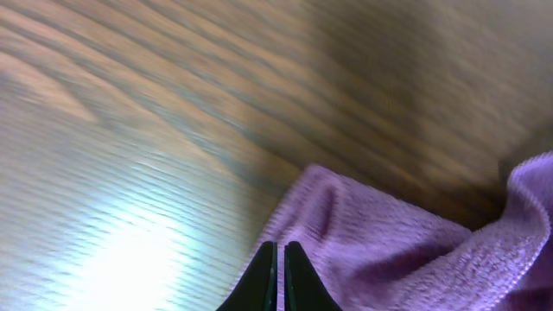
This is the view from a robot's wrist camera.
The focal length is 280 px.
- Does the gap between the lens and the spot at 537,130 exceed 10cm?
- yes
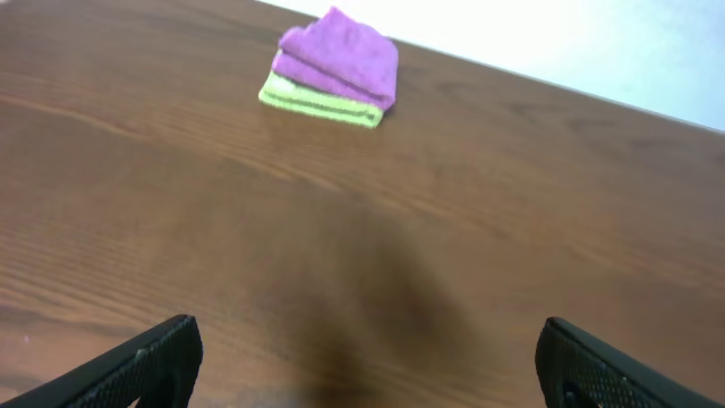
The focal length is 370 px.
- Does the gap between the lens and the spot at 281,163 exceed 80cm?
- no
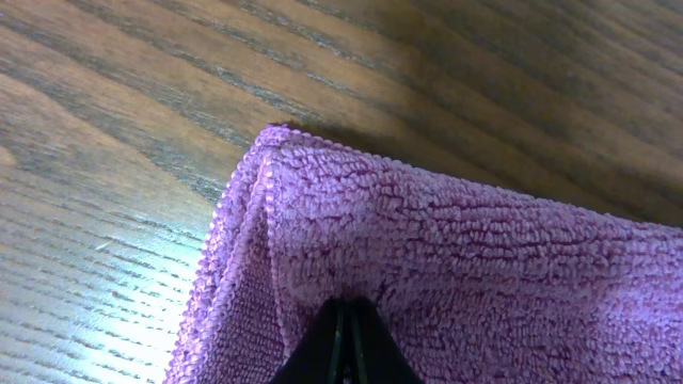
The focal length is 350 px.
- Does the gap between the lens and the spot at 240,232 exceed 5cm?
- yes
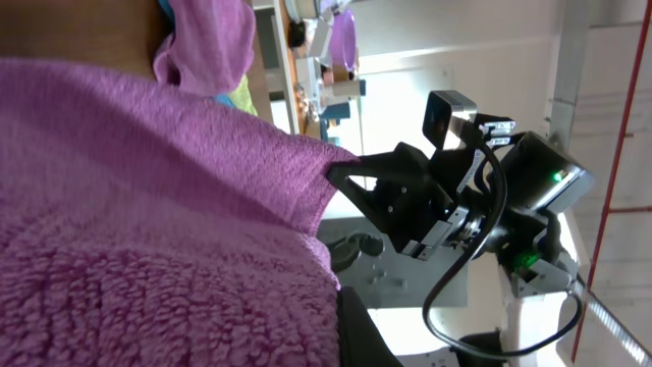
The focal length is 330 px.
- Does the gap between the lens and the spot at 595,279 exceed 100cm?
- yes
